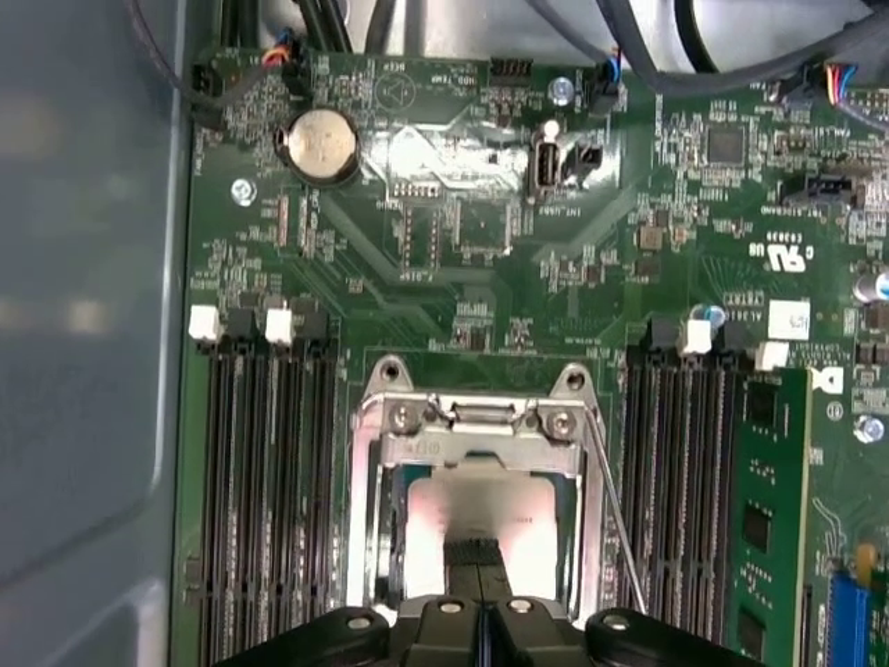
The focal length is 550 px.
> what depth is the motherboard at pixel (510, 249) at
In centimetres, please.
~16.7cm
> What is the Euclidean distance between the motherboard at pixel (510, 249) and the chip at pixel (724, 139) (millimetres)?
~75mm
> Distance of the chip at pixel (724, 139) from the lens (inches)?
~6.6in
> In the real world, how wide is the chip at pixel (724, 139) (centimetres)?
~1.1cm
